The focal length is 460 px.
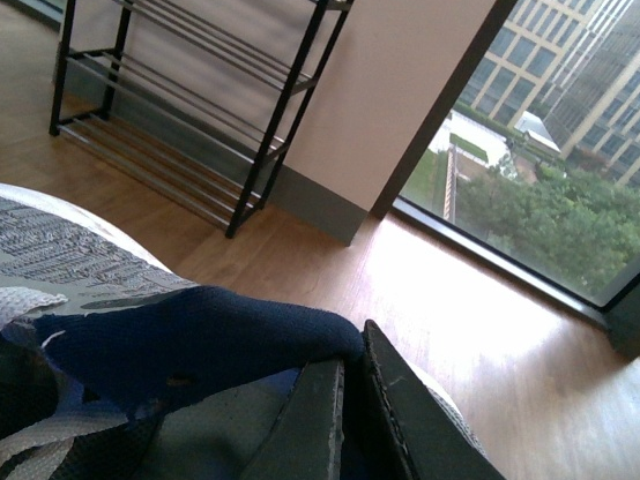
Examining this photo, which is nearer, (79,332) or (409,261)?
(79,332)

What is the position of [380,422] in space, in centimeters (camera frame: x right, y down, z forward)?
(1.0, 3.0, 7.5)

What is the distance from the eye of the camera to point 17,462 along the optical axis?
0.320 feet

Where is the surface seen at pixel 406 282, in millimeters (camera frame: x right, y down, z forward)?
(239, 117, 1284)

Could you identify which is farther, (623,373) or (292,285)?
(623,373)

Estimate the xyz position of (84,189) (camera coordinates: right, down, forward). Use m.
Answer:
(-0.505, -0.108, 0.974)

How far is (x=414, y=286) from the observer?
1280 millimetres

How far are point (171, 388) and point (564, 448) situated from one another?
46.37 inches

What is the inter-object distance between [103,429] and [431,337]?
1088 millimetres

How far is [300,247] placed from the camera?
3.877ft

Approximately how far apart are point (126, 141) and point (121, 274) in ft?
3.86

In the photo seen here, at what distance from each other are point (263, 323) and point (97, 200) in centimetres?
100.0

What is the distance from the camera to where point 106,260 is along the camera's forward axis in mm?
156

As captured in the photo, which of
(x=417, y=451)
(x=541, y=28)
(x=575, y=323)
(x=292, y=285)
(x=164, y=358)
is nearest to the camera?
(x=417, y=451)

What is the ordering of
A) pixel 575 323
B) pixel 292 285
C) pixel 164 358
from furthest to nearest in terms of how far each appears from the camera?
pixel 575 323, pixel 292 285, pixel 164 358

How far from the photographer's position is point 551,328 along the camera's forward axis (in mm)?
1485

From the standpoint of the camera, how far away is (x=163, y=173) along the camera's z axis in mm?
1154

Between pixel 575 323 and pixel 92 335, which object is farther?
pixel 575 323

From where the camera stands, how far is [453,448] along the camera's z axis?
0.07m

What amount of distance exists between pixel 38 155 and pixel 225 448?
1.10m

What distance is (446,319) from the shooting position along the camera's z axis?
48.09 inches

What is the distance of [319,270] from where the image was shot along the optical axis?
113.1cm

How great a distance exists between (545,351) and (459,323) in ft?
1.06
